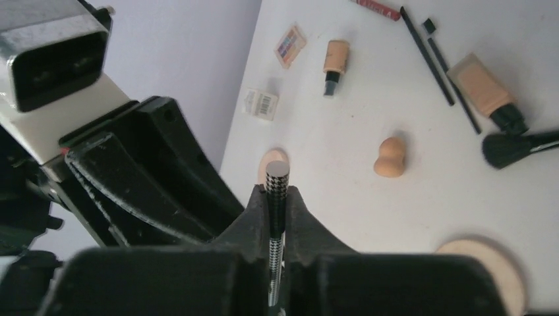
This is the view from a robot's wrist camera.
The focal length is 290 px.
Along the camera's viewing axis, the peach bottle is 29cm out.
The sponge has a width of 3cm.
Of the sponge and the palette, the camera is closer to the sponge.
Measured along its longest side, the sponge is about 5cm.
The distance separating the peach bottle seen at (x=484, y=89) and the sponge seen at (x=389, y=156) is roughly 12cm.
